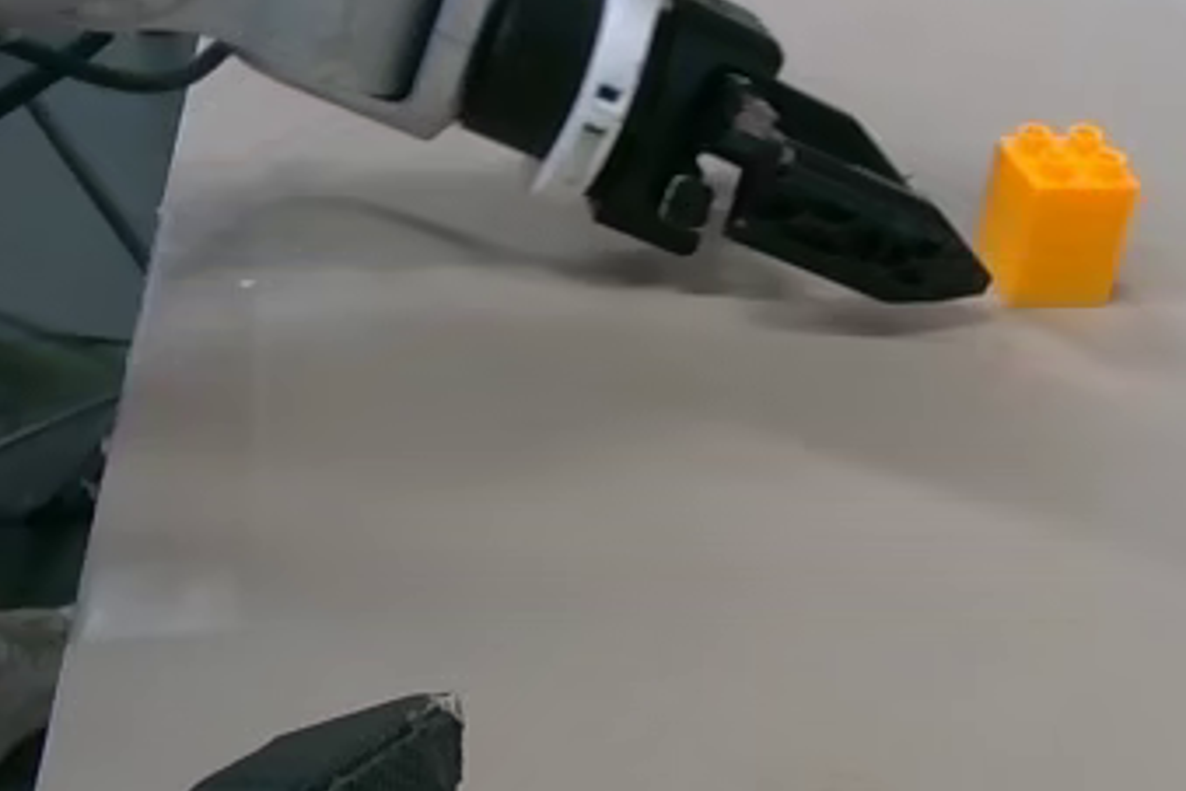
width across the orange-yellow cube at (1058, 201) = 1.5 inches
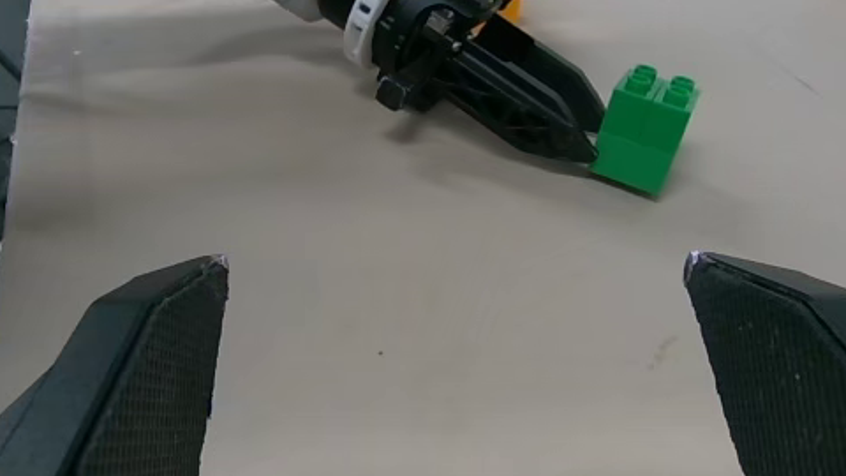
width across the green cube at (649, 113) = 1.1 inches
